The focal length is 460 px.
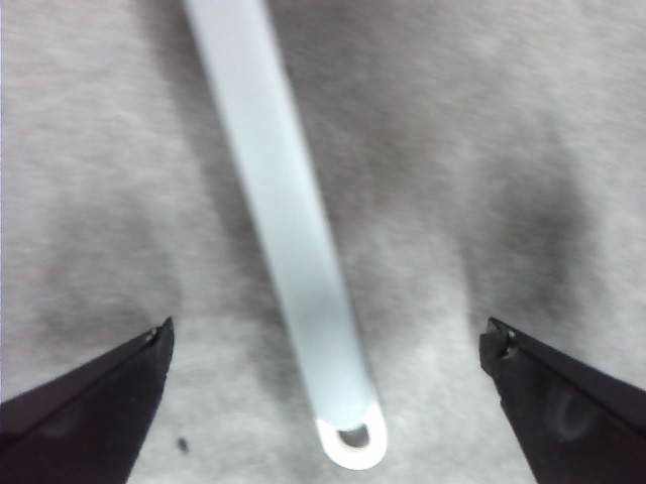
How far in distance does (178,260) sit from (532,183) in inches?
4.48

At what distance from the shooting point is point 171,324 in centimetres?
12.9

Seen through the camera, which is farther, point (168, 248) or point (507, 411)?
point (168, 248)

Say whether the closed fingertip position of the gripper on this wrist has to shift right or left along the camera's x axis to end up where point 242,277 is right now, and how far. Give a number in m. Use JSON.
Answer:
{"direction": "left", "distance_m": 0.027}

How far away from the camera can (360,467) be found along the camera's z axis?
0.460 ft

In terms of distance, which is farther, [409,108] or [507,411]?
[409,108]

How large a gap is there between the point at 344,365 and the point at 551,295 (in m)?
0.068

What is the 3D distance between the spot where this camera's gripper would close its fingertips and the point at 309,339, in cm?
0.8

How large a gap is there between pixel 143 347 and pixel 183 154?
6.2 centimetres

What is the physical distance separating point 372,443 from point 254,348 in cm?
4.7

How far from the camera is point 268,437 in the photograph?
14.3 centimetres

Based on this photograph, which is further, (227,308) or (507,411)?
(227,308)

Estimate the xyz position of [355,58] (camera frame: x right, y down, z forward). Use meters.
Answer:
(0.008, -0.058, 0.145)

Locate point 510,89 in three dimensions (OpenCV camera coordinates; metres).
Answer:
(0.057, -0.048, 0.145)

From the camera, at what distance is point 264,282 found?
14.3 cm

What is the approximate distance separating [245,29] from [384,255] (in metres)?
0.077

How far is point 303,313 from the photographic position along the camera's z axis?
136 millimetres

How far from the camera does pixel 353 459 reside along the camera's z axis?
14.1cm

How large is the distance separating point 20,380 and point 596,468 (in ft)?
0.514

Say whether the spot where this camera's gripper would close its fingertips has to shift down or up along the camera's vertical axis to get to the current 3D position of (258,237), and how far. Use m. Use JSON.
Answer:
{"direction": "up", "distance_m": 0.029}

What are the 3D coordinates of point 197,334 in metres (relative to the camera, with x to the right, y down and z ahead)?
(-0.042, 0.029, 0.143)

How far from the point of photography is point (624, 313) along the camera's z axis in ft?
0.473

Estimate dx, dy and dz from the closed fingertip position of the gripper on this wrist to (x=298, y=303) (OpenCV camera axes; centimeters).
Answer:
(-0.9, -0.9, 0.2)

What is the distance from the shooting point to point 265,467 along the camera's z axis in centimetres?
14.3

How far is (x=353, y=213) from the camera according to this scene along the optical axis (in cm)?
14.4
